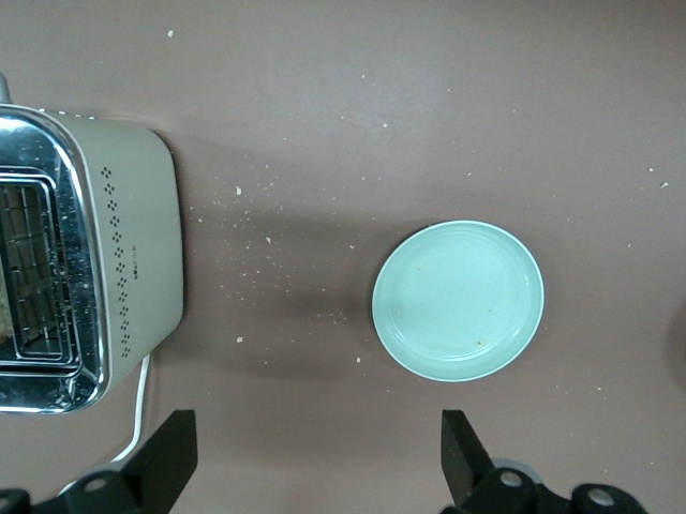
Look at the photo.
The point at column 502, row 487 vs the point at column 312, row 216, which is nearer the lens? -> Of the point at column 502, row 487 and the point at column 312, row 216, nearest the camera position is the point at column 502, row 487.
Say whether the point at column 619, row 254 sits closer to the lens than the point at column 555, row 481 does. Reply YES or NO. -> YES
If I drew a straight line from the point at column 392, row 351 to the point at column 619, row 254, how long would it be (millimetres)? -> A straight line from the point at column 392, row 351 to the point at column 619, row 254 would be 294 millimeters long.
Compared with the point at column 533, row 420, is the point at column 291, row 181 closer to the camera? Reply YES or NO. -> YES
The point at column 392, row 351 is how far from the camera (millimetres)? -> The camera's distance to the point at column 392, row 351 comes out to 502 millimeters.
